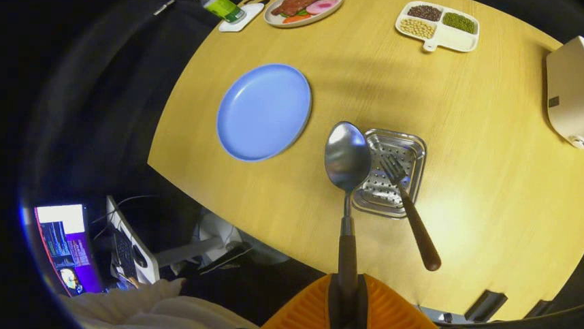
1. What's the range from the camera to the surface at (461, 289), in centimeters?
Around 22.9cm.
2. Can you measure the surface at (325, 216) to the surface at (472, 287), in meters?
Just about 0.299m.
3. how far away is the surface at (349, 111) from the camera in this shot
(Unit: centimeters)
It's about 34.8cm away.
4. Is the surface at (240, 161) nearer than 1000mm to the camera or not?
yep
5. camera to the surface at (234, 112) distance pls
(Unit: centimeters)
Its depth is about 44.2cm.
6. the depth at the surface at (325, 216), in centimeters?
35.0cm from the camera.
